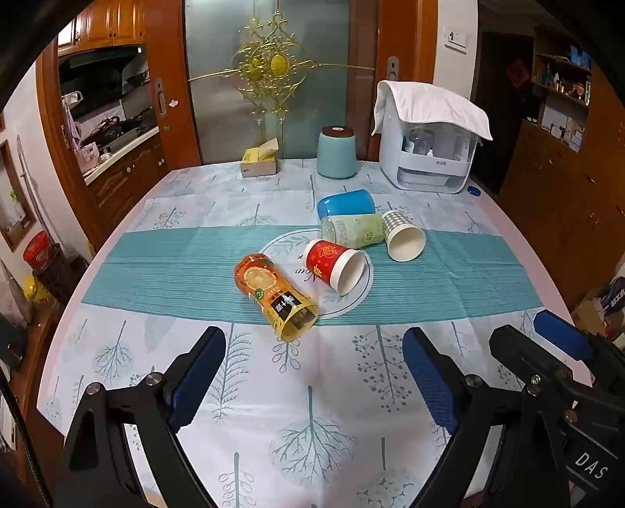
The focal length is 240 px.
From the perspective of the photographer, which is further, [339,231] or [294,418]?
[339,231]

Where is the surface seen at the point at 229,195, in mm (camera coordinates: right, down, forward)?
(-208, -177, 574)

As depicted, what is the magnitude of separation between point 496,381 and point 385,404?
0.605 ft

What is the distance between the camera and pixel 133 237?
0.47m

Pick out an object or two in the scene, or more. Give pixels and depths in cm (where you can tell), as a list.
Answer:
- orange clear cup [275,300]
- pale green cup [352,231]: 38.9 cm
- yellow tissue box [260,158]: 62.5 cm
- light blue canister [336,152]: 57.6 cm
- red paper cup [338,266]: 32.5 cm
- towel [435,107]: 42.0 cm

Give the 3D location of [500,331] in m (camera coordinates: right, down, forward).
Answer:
(0.097, 0.034, 0.091)

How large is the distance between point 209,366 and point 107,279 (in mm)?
478

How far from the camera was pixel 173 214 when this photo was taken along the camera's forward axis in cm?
52.3

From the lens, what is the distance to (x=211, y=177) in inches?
25.97

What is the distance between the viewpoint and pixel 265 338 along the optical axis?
12.29 inches

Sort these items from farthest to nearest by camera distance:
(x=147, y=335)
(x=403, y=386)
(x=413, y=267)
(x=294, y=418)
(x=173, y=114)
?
(x=173, y=114) → (x=413, y=267) → (x=147, y=335) → (x=403, y=386) → (x=294, y=418)

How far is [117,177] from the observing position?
1.10 metres

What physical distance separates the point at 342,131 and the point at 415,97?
0.22m

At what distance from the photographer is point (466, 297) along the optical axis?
0.36 metres

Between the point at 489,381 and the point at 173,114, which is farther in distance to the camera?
the point at 173,114

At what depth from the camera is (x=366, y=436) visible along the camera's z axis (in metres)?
0.22

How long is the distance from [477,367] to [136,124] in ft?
7.62

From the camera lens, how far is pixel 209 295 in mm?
360
